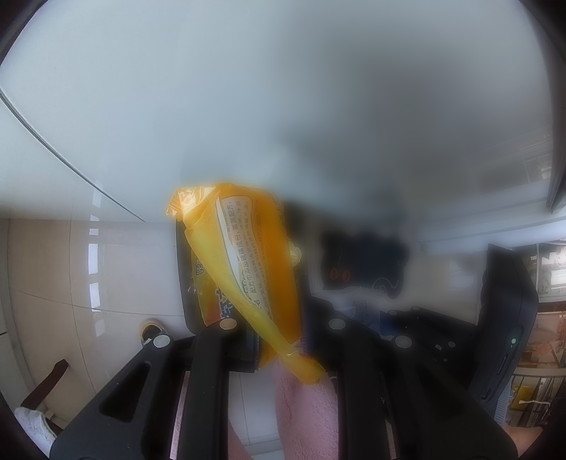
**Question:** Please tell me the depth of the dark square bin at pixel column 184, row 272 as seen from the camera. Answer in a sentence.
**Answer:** It's 28.3 cm away.

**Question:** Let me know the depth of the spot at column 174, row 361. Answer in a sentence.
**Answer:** Its depth is about 6.1 cm.

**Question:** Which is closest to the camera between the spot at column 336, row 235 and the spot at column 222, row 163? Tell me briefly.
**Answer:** Looks like the spot at column 222, row 163.

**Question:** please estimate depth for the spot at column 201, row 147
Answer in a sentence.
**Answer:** The depth is 16.2 cm.

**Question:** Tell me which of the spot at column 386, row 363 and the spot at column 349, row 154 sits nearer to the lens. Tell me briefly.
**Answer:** Closer: the spot at column 386, row 363

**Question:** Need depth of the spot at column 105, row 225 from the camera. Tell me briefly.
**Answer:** 51.3 cm, roughly.

